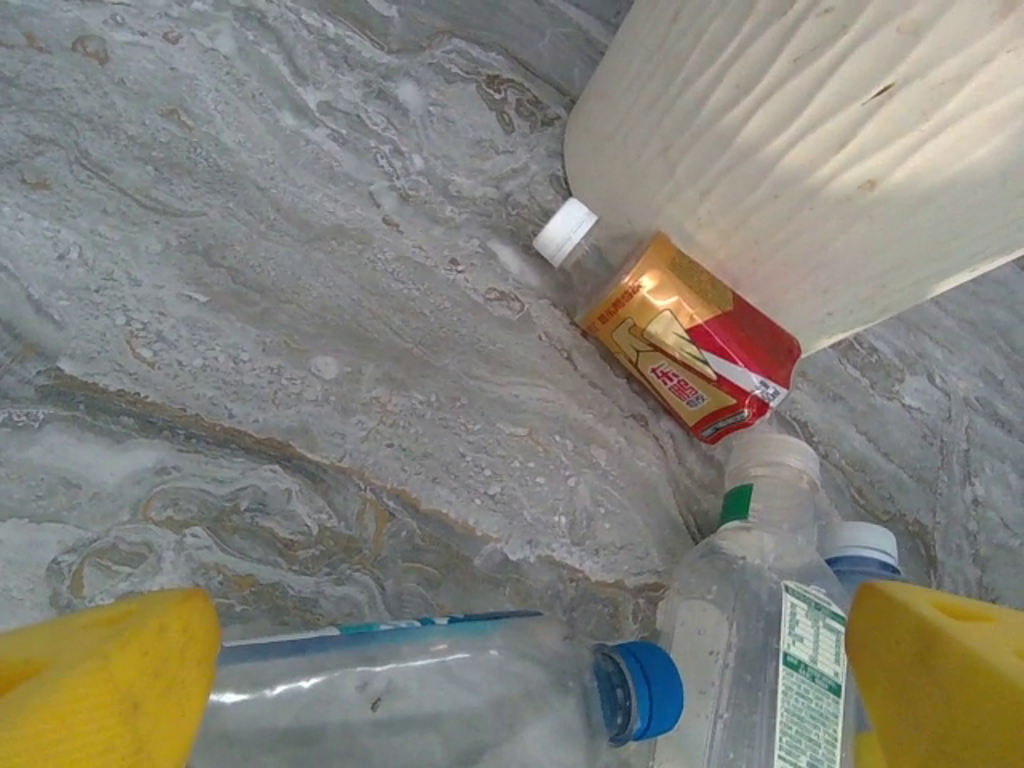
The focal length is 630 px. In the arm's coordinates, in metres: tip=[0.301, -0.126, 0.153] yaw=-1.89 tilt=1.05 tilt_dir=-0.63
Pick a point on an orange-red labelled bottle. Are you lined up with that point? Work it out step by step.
Orange-red labelled bottle: pixel (688, 336)
Going straight down, the gripper lands at: (327, 686)
Gap right in the image ≈ 0.123 m
Gap up in the image ≈ 0.141 m
Image right, in the arm's axes = (cos(yaw), sin(yaw)) = (cos(-1.89), sin(-1.89)) = (-0.314, -0.949)
Image up, in the arm's axes = (-sin(yaw), cos(yaw)) = (0.949, -0.314)
Move = gap right × image right + gap up × image up = 0.123 × (-0.314, -0.949) + 0.141 × (0.949, -0.314) = (0.095, -0.161) m
Goal = tip + move = (0.301, -0.126) + (0.095, -0.161) = (0.396, -0.287) m
Length of the move = √(0.095² + (-0.161)²) = 0.187 m
Lined up (within 0.02 m)? 0.187 ≥ 0.02, so no
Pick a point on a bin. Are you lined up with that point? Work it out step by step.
Bin: pixel (816, 144)
Going straight down, the gripper lands at: (327, 686)
Gap right in the image ≈ 0.130 m
Gap up in the image ≈ 0.187 m
Image right, in the arm's axes = (cos(yaw), sin(yaw)) = (cos(-1.89), sin(-1.89)) = (-0.314, -0.949)
Image up, in the arm's axes = (-sin(yaw), cos(yaw)) = (0.949, -0.314)
Move = gap right × image right + gap up × image up = 0.130 × (-0.314, -0.949) + 0.187 × (0.949, -0.314) = (0.137, -0.182) m
Goal = tip + move = (0.301, -0.126) + (0.137, -0.182) = (0.438, -0.308) m
Length of the move = √(0.137² + (-0.182)²) = 0.228 m
Lined up (within 0.02 m)? 0.228 ≥ 0.02, so no
